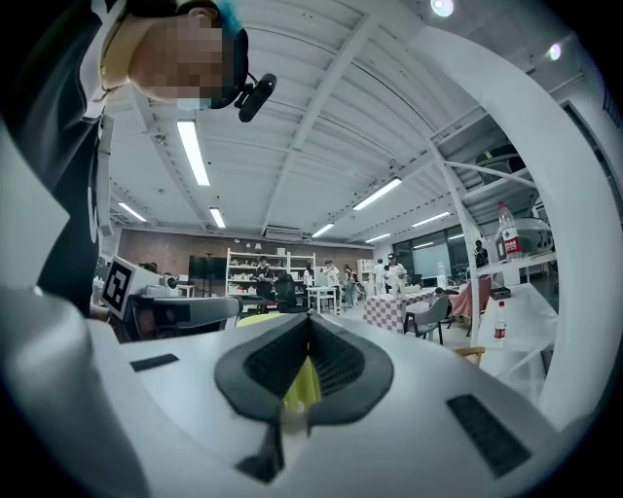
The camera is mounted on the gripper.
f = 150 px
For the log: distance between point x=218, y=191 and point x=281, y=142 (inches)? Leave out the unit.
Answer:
74
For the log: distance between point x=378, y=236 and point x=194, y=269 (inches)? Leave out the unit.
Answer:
248
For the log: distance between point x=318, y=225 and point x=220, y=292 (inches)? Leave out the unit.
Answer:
156
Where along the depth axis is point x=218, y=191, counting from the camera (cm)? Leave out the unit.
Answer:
279
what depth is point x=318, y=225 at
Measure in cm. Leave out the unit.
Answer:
492
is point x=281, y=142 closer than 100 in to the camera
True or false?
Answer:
true
